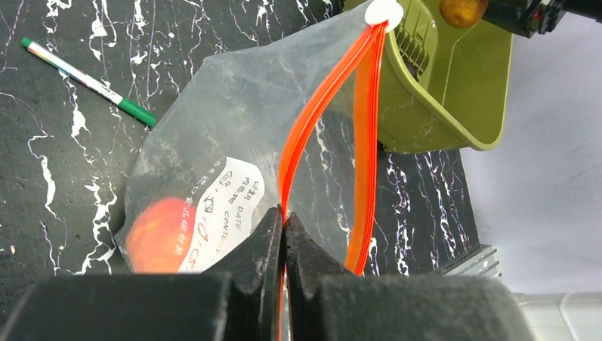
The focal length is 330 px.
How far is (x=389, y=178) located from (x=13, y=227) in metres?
0.522

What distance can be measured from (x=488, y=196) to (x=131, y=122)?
73.2 cm

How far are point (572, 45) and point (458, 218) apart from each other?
0.369m

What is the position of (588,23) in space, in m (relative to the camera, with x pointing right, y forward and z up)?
(0.483, 0.569, 0.247)

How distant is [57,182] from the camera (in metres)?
0.306

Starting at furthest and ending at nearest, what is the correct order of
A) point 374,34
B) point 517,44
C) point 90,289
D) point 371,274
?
point 517,44
point 371,274
point 374,34
point 90,289

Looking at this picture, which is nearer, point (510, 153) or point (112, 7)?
point (112, 7)

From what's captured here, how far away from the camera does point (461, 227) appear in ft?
2.318

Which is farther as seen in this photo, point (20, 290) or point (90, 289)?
point (20, 290)

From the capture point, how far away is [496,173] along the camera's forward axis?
72.1 cm

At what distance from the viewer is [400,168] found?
2.007 feet

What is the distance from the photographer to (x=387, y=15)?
14.8 centimetres

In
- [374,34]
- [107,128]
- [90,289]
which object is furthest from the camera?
[107,128]

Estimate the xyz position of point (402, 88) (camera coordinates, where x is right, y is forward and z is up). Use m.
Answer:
(0.123, 0.400, 0.099)

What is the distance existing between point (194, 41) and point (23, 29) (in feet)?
0.564

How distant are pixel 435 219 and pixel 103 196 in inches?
22.74

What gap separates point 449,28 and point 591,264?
526mm

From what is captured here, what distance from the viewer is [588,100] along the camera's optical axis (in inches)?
22.95

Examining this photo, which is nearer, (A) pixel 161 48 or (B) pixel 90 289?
(B) pixel 90 289

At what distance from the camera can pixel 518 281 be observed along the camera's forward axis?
0.734 meters

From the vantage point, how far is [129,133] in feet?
1.149

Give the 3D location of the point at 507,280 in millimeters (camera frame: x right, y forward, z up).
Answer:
(471, 751, -250)

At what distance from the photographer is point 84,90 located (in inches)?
13.00
